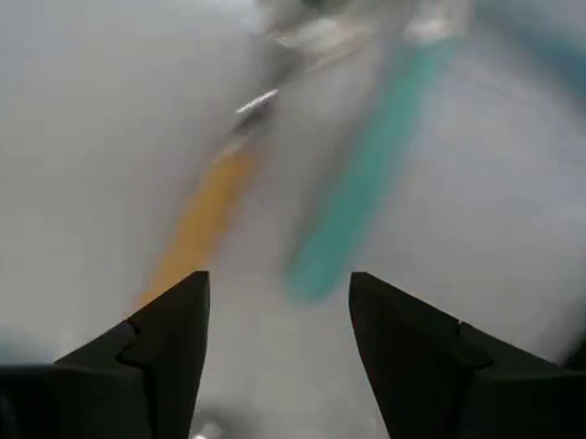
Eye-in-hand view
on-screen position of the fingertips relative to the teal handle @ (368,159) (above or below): below
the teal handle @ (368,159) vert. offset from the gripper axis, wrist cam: up 2.5 centimetres
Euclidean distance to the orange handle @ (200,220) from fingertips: 6.5 centimetres
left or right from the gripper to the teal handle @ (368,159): right
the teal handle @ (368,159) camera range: 15.3 centimetres
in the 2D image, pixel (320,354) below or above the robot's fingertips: below
